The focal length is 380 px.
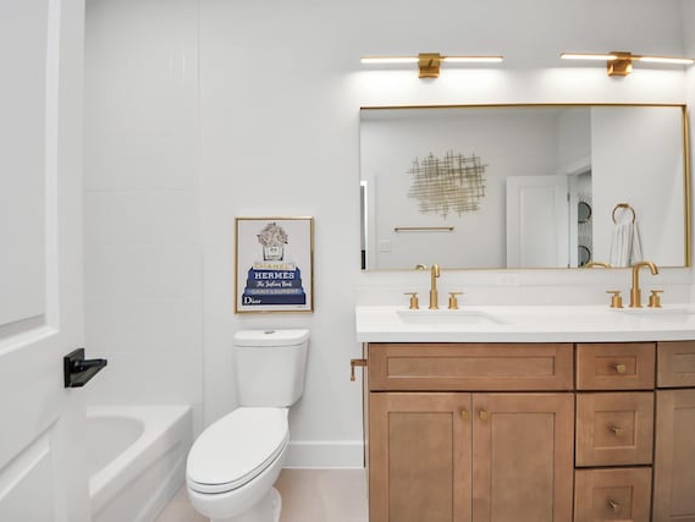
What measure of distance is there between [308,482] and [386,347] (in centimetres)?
101

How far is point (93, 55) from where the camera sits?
6.39ft

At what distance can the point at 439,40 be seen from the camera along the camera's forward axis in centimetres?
192

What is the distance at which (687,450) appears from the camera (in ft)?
4.24

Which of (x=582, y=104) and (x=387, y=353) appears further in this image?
(x=582, y=104)

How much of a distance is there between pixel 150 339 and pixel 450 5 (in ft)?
7.46

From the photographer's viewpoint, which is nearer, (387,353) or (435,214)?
(387,353)

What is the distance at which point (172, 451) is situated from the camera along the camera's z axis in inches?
71.4

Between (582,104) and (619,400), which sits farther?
(582,104)

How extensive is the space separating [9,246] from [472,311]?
5.44 ft

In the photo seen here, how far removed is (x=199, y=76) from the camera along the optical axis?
1.95 metres

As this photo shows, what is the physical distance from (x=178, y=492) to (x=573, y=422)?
69.4 inches

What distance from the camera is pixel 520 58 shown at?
6.28 ft

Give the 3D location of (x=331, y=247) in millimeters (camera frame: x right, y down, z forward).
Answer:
(-81, -69, 1964)

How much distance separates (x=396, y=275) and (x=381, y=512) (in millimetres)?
1024

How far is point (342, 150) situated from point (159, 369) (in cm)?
146

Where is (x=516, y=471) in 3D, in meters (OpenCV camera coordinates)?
(0.57, 0.71, 1.28)

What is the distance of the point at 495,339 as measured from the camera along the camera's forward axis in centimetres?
130

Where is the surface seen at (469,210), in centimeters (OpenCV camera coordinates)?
(62, -25, 193)

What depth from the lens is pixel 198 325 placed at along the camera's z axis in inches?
77.5

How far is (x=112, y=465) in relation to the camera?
56.8 inches
